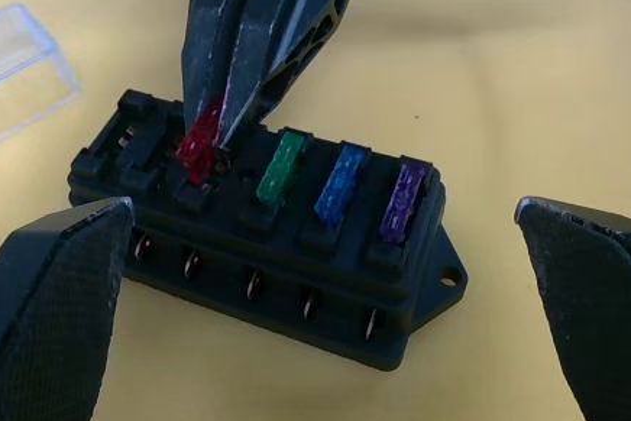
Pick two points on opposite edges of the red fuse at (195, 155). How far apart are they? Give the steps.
True span ≈ 1.7 cm
Opposite edges: (191, 181), (202, 111)
Span in pixels = √((202 - 191)² + (181 - 111)²) = 71 px
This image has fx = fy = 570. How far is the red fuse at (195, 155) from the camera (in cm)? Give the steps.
Depth = focal length × true span / span in pixels = 570 × 1.7 / 71 = 13.6 cm
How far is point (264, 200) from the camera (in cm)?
12.8
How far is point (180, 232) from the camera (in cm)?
13.4
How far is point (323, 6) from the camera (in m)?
0.119
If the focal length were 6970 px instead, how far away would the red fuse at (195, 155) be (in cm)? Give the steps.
Depth = focal length × true span / span in pixels = 6970 × 1.7 / 71 = 166.9 cm
